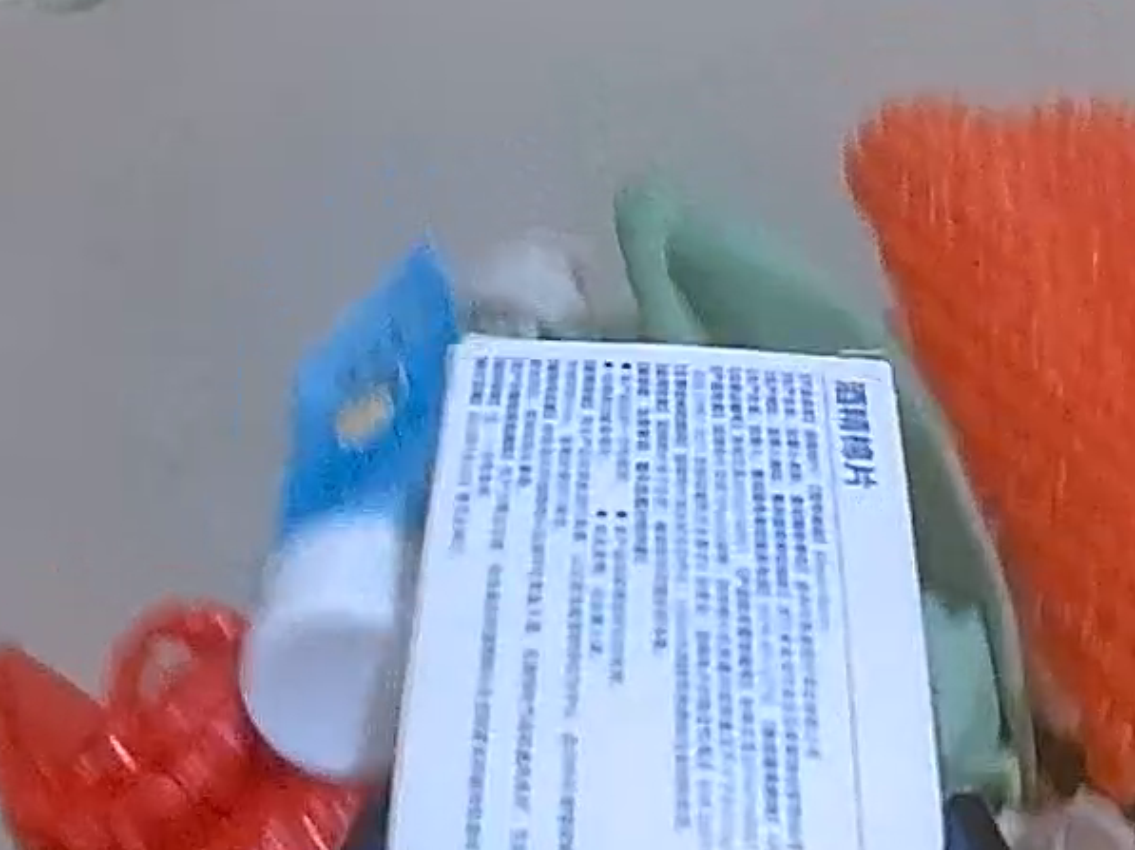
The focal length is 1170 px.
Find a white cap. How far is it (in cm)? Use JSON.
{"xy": [324, 645], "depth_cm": 14.0}
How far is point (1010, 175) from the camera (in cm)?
19.5
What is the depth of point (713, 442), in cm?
13.4
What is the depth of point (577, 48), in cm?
37.1
